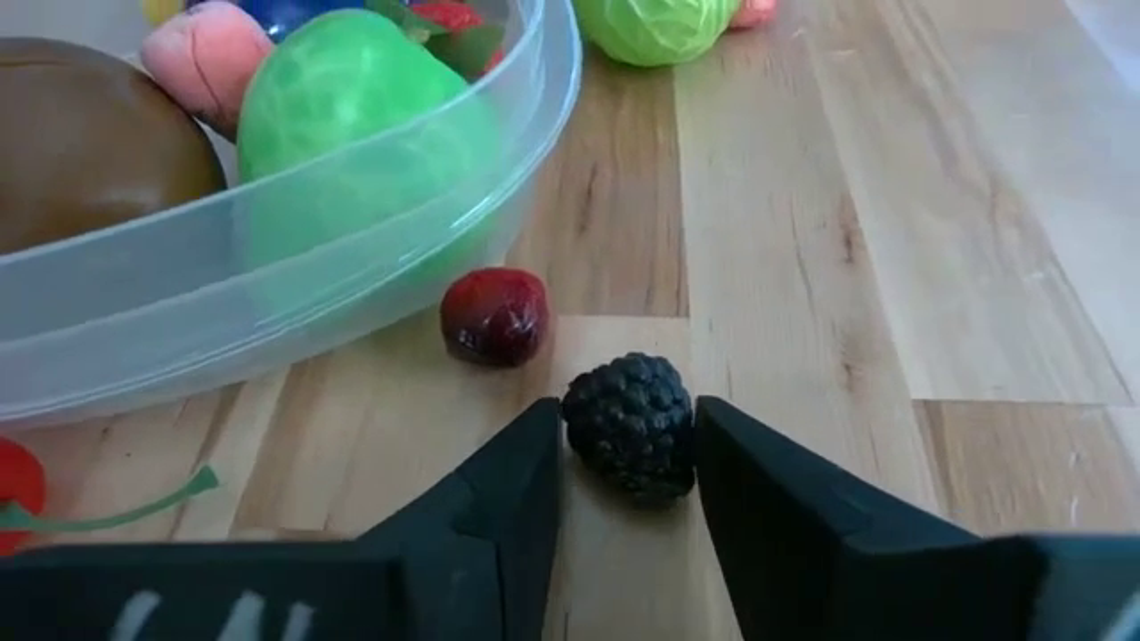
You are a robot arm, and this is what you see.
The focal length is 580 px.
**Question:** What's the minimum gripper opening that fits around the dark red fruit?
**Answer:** around 0.022 m

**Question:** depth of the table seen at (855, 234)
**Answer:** around 0.141 m

